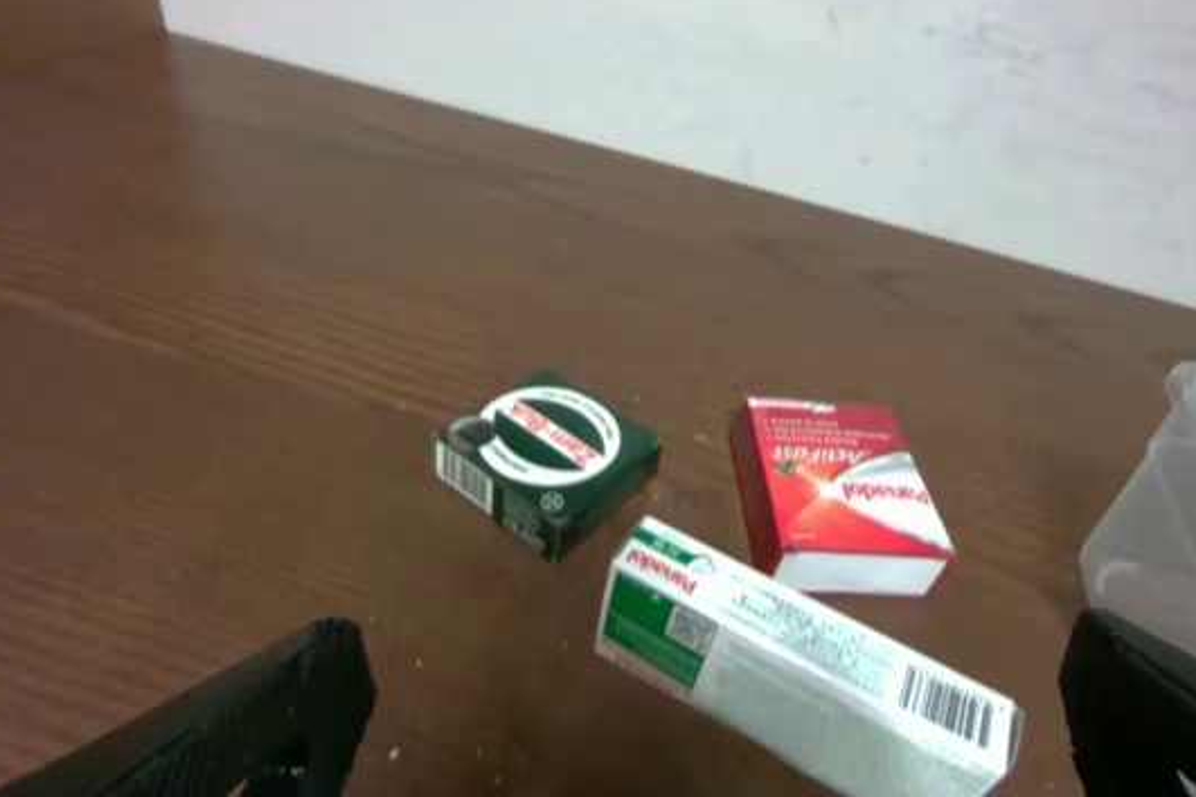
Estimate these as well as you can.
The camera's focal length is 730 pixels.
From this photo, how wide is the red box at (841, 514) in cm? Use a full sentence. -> To grasp the red box at (841, 514), the gripper must open about 7.7 cm.
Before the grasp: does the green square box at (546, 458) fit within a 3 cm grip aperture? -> no
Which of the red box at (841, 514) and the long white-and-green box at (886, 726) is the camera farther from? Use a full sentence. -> Seen from the camera, of the red box at (841, 514) and the long white-and-green box at (886, 726) the further one is the red box.
